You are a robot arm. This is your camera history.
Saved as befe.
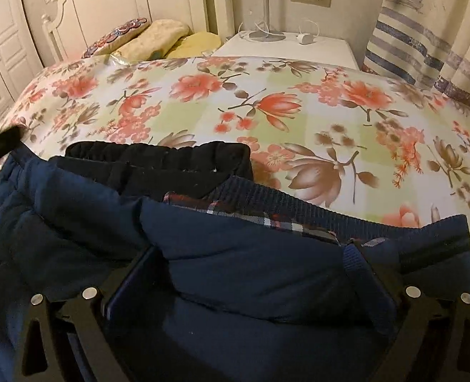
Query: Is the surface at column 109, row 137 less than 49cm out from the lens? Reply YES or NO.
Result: YES
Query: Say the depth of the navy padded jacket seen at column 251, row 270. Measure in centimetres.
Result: 9.8cm.
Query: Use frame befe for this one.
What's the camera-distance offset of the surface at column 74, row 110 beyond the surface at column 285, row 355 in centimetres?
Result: It's 22.9cm deeper.
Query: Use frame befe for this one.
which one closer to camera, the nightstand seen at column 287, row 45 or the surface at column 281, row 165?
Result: That's the surface at column 281, row 165.
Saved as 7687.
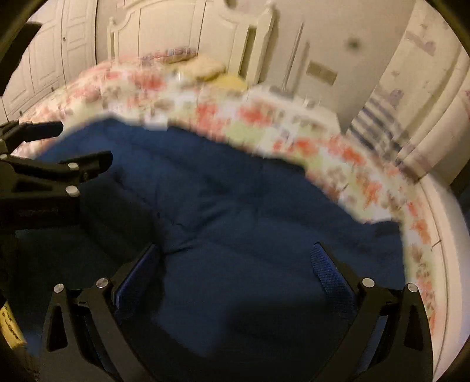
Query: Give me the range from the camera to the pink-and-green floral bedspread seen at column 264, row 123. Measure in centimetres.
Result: 33.5cm.
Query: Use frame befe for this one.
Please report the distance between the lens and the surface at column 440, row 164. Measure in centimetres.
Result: 16.2cm, roughly.
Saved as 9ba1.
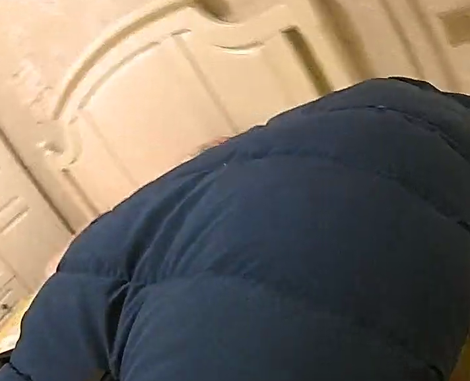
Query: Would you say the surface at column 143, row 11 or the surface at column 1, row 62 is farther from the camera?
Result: Looks like the surface at column 1, row 62.
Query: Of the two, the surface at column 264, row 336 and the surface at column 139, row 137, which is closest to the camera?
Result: Going with the surface at column 264, row 336.
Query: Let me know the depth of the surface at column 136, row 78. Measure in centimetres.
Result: It's roughly 138.7cm from the lens.
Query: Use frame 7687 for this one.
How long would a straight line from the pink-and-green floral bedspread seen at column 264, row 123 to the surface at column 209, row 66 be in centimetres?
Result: Best guess: 78.0cm.
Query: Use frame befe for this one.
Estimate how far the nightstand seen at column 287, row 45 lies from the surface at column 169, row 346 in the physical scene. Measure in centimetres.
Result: Roughly 88.6cm in a straight line.
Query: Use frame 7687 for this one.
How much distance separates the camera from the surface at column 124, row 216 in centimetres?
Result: Approximately 11.8cm.
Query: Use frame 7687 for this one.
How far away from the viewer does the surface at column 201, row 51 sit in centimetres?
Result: The surface at column 201, row 51 sits about 89.4cm away.
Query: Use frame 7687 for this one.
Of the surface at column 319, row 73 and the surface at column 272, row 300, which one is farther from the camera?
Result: The surface at column 319, row 73 is more distant.
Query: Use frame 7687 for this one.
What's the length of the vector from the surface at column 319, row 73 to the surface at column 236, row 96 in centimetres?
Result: About 76.0cm.
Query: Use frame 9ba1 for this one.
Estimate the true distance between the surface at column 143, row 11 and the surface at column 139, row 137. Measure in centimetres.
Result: Straight line: 52.0cm.
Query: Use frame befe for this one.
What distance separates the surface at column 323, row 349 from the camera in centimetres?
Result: It's about 8.1cm away.
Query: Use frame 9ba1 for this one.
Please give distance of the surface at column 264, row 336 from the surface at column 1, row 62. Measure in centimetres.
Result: 222.4cm or so.
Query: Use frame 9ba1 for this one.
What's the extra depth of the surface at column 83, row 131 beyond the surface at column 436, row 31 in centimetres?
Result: Close to 82.8cm.
